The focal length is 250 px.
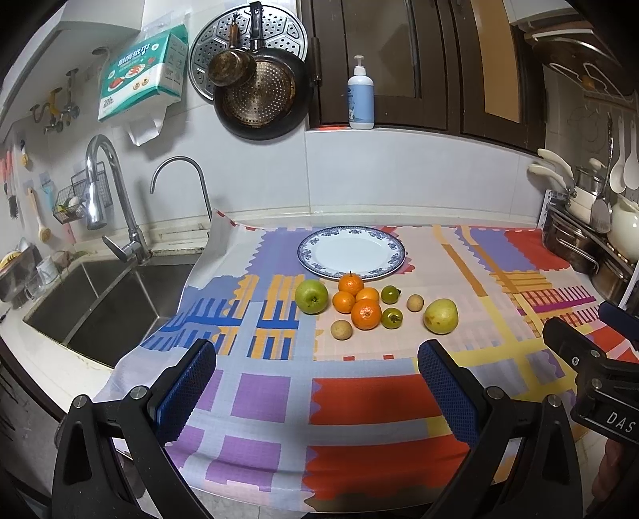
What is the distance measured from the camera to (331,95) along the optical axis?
1.595ft

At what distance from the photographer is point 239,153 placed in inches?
20.38

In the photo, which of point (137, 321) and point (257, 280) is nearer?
point (257, 280)

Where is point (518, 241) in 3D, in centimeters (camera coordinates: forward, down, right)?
(51.2, -8.4, 56.4)

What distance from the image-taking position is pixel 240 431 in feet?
0.683

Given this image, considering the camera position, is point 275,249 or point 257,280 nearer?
point 257,280

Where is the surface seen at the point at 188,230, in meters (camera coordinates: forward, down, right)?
(0.625, -0.117, -0.366)

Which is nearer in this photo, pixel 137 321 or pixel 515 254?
pixel 515 254

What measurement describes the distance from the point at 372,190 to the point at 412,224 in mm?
132

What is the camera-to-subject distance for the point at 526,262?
1.427 feet

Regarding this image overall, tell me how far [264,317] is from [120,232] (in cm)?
70.1

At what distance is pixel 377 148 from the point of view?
49.7 cm

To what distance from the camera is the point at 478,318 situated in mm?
319

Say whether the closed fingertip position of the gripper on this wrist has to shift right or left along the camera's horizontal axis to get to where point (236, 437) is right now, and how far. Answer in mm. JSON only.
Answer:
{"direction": "left", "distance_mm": 83}

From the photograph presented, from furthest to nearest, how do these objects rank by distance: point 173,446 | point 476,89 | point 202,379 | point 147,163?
point 147,163 > point 476,89 > point 173,446 > point 202,379

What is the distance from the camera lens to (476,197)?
0.533 meters

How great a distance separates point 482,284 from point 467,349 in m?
0.175

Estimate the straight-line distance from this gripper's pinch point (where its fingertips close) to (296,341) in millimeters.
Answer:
198

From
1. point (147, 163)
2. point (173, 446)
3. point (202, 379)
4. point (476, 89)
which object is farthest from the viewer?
point (147, 163)

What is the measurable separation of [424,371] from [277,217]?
54.7cm

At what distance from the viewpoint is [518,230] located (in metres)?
0.538

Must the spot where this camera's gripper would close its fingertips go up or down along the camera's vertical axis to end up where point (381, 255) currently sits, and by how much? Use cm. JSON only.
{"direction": "up", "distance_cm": 6.6}

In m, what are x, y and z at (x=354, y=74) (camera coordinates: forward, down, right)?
(0.416, -0.444, 0.086)

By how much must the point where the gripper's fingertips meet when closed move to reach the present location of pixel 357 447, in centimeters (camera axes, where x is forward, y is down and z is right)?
(6.0, 13.6, 4.0)

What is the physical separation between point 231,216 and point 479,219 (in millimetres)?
668

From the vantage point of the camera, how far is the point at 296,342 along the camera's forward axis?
317 millimetres

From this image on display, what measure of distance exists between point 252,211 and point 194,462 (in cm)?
55.8
